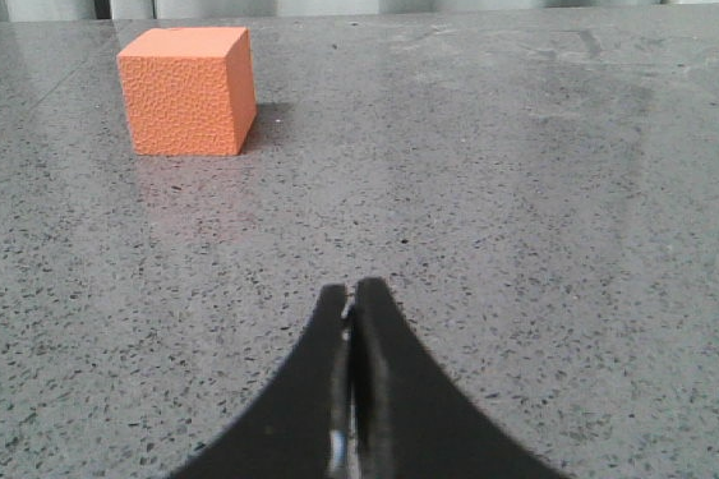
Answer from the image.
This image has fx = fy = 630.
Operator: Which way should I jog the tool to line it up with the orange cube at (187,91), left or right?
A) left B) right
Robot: A
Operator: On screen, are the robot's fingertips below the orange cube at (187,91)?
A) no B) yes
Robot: B
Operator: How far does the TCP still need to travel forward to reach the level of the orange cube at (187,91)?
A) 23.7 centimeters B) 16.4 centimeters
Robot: A
